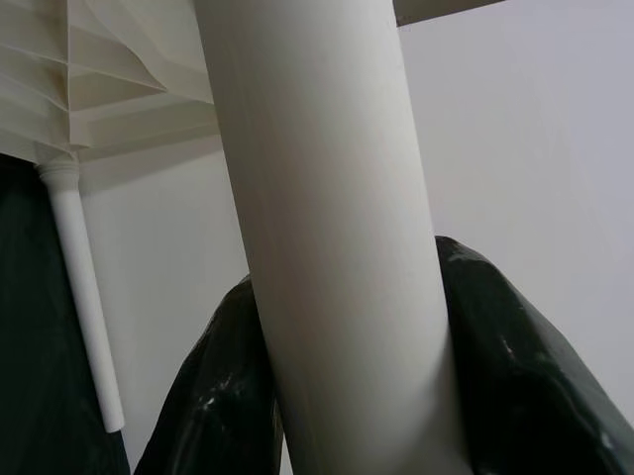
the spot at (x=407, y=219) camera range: 6.3 cm
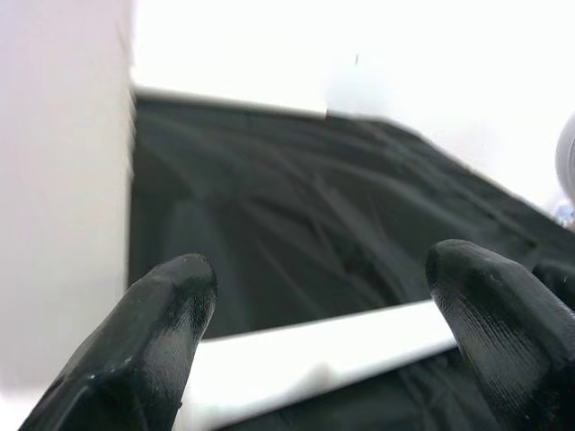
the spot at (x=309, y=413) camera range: 18.5 cm
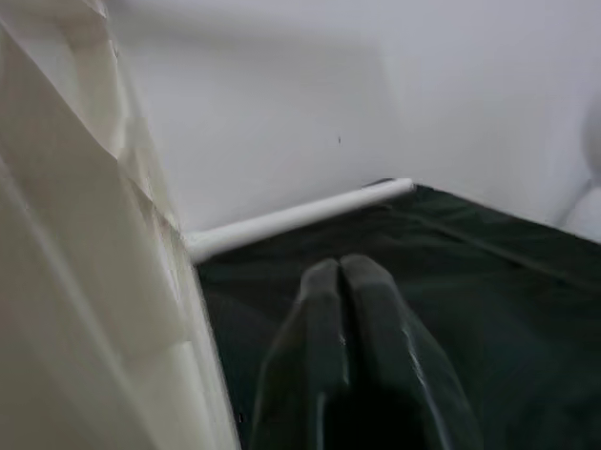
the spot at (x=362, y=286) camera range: 7.4 cm
